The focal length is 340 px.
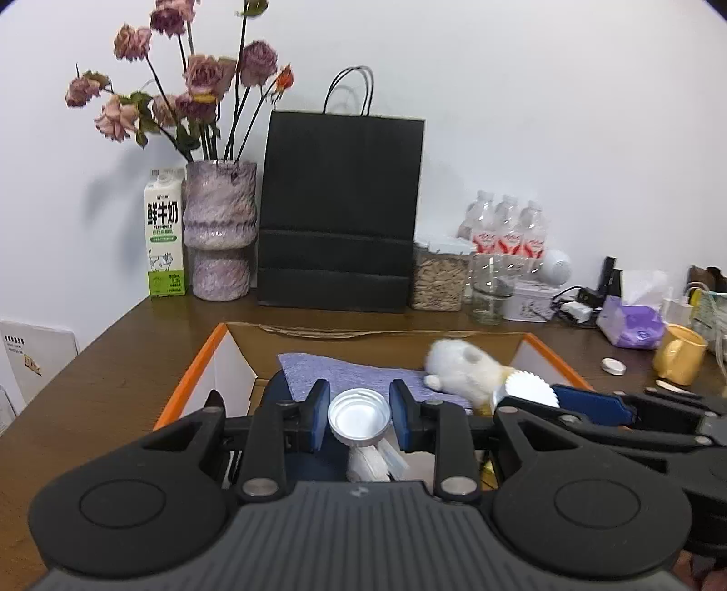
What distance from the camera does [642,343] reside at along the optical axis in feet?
1.582

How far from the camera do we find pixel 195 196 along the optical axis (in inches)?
19.13

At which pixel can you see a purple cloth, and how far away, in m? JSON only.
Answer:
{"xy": [345, 375], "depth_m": 0.253}

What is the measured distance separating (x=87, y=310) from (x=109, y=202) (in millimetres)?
286

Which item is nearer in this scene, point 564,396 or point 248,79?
point 564,396

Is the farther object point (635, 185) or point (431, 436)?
point (635, 185)

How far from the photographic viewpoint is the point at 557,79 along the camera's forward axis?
0.545 meters

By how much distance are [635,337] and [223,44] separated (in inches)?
38.65

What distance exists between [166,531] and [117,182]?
2.555 ft

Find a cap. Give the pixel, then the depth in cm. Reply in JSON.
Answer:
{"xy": [359, 415], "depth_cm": 13.1}

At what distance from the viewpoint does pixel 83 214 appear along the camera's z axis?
1.874 feet

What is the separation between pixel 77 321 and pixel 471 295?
94.5 centimetres

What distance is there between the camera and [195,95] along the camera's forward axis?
35.5 centimetres

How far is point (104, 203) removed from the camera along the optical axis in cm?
57.1

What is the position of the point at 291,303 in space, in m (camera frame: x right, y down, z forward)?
(-0.117, -0.001, 0.563)

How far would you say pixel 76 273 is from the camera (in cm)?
61.5

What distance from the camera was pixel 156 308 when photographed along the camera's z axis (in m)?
0.503

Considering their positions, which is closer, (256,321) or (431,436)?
(431,436)

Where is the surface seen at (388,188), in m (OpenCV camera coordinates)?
(0.045, -0.184, 0.517)
